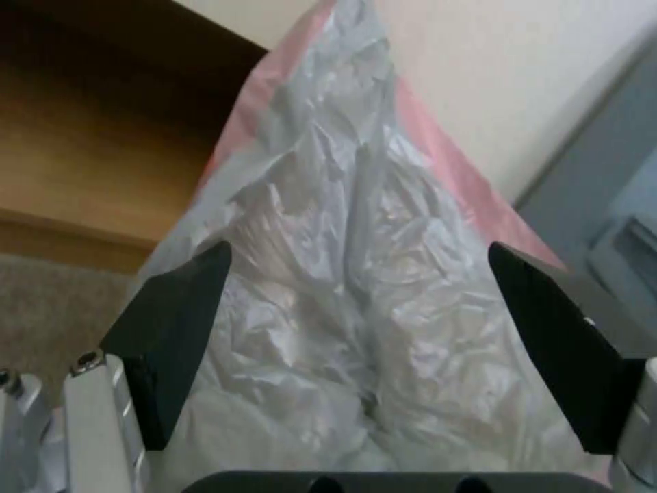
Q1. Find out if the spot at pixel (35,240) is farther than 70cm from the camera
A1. no

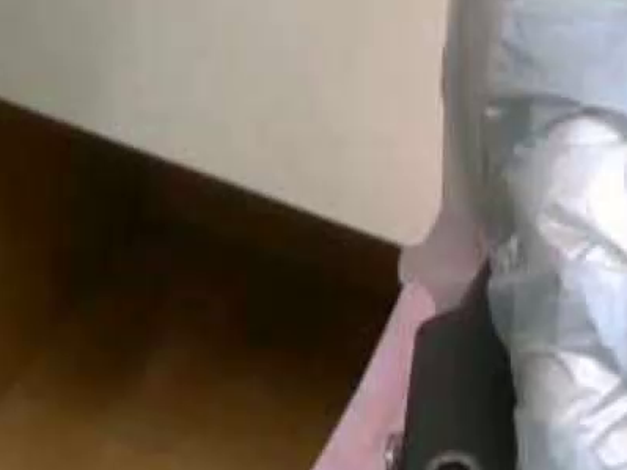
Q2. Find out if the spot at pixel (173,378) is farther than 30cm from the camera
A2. yes

